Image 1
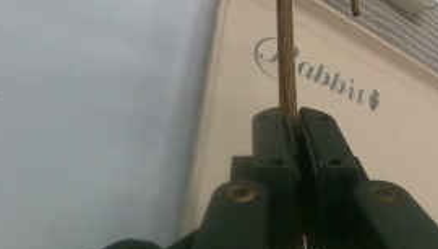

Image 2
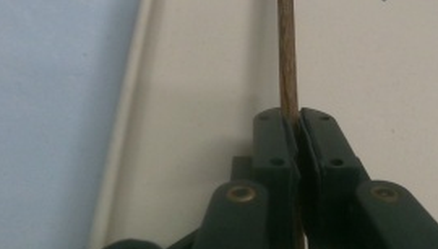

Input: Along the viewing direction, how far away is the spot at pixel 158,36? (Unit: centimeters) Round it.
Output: 12
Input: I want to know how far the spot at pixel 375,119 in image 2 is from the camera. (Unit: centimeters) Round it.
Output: 15
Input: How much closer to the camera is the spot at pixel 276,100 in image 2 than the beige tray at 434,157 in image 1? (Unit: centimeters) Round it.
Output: 11
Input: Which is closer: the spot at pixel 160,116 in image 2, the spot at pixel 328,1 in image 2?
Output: spot at pixel 160,116 in image 2
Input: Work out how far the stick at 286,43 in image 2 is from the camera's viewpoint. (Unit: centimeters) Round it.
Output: 13
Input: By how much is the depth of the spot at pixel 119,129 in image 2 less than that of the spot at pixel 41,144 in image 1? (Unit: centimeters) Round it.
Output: 3
